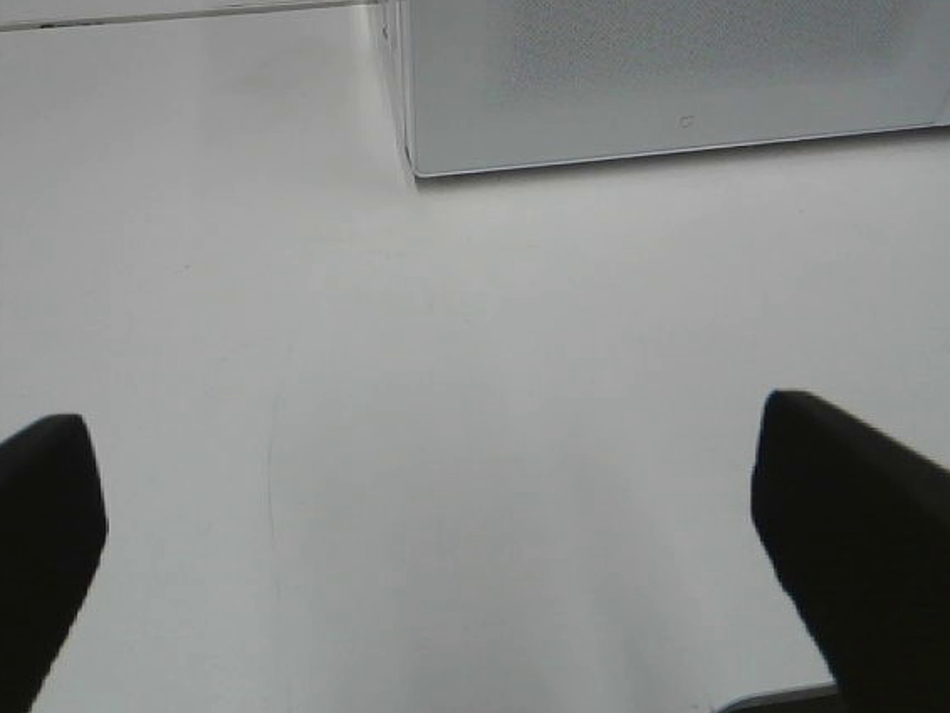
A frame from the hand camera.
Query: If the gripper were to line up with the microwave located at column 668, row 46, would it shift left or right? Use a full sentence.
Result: For alignment with the microwave located at column 668, row 46, the direction of travel is right.
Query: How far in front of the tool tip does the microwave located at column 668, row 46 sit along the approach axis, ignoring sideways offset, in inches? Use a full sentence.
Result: The microwave located at column 668, row 46 lies ahead of the gripper tips, along the gripper axis, by 15.6 in.
